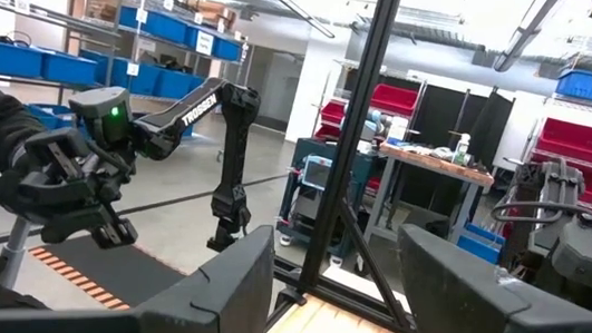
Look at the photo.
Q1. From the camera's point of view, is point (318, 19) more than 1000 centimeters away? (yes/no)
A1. No

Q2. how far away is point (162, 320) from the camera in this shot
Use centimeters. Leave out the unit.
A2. 3.9

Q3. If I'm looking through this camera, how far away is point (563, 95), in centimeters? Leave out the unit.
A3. 307.2

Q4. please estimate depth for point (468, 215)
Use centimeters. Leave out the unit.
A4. 241.4

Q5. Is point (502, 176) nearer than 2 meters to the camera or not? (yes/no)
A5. No

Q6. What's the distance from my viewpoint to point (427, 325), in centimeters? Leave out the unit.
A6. 8.5

